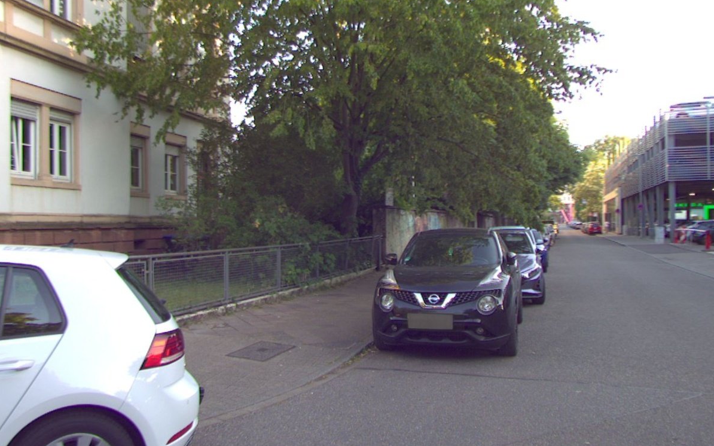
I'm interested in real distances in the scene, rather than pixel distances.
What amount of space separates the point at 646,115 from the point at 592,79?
45.8 metres

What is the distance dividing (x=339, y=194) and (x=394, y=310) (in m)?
9.85

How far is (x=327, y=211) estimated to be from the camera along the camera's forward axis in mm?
17375

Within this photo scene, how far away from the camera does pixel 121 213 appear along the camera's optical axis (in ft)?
48.0

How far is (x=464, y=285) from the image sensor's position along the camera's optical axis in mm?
6963

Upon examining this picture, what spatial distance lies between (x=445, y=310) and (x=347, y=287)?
739cm

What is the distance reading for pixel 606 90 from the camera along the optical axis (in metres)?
15.3

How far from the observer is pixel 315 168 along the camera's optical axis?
1588 cm

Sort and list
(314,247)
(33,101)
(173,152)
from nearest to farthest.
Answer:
(33,101)
(314,247)
(173,152)

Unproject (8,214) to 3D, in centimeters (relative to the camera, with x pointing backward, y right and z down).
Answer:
(-1106, -672, -14)

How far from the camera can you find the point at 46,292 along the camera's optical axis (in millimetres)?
3010

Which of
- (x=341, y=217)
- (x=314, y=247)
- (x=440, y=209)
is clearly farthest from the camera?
(x=440, y=209)

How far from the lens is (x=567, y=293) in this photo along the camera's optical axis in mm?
13004

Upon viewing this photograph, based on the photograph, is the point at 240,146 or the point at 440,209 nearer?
the point at 240,146

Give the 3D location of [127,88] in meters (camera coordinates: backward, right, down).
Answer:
(-12.87, -5.09, -2.87)

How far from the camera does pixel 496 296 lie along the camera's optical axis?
23.0 feet

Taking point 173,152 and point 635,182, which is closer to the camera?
point 173,152

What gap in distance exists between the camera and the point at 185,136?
18.9 meters

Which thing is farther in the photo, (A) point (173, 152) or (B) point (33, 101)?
(A) point (173, 152)

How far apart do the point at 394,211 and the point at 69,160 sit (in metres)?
10.8

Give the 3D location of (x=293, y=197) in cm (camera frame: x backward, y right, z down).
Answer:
(-1600, -174, -67)

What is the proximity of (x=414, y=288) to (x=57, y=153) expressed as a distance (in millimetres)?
9549

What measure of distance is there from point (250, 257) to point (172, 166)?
765cm
